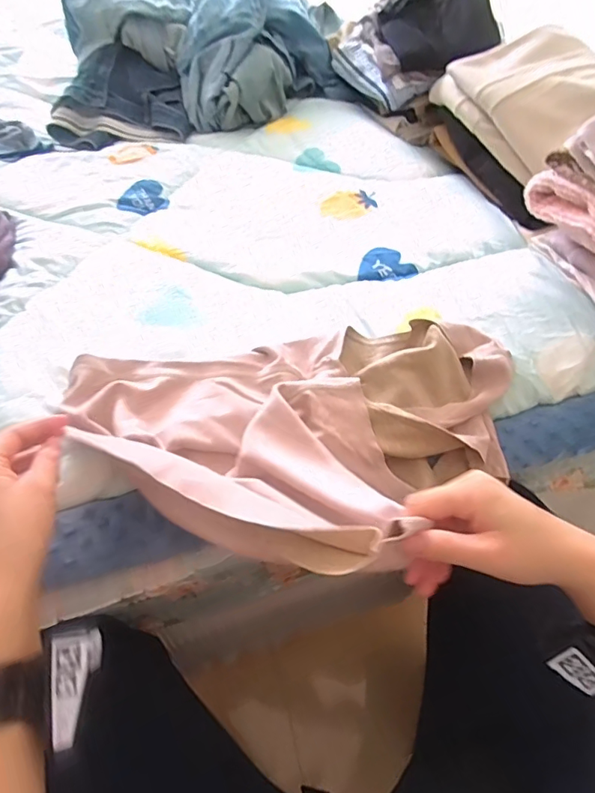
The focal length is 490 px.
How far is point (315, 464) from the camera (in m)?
0.444
